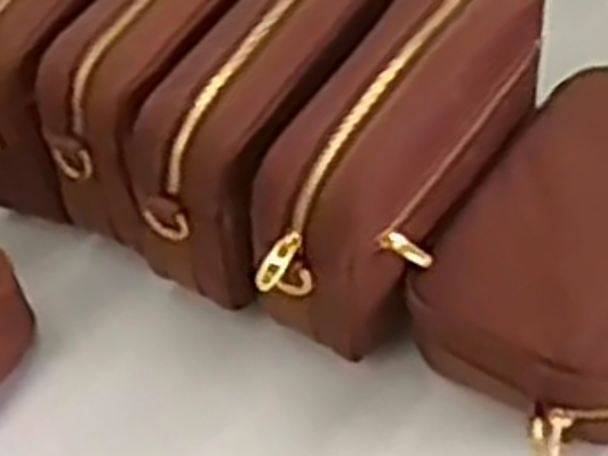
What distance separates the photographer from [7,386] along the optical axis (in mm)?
672

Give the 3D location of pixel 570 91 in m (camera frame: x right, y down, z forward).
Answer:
(0.133, -0.068, 0.660)

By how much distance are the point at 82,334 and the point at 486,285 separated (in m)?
0.214

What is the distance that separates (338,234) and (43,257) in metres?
0.202

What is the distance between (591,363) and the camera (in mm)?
554

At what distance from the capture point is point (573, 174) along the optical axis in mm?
614

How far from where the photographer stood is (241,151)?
0.591 m

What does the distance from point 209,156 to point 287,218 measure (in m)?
0.047

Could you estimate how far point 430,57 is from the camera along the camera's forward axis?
0.575 m

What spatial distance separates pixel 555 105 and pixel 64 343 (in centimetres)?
27.2

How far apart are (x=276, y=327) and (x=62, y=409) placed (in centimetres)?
11.2

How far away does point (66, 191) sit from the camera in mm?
675

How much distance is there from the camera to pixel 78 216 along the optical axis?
68.9 centimetres

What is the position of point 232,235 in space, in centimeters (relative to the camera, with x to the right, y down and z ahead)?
(-3.2, 0.4, 60.7)

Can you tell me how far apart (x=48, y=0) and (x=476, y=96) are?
218mm

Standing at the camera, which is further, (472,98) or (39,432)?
(39,432)

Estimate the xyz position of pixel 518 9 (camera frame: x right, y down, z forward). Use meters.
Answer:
(0.101, -0.103, 0.622)

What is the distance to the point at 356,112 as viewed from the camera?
566 mm

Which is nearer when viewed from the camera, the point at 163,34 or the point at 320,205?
the point at 320,205

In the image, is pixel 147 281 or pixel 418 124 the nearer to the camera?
pixel 418 124

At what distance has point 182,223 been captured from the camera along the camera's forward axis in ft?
1.985
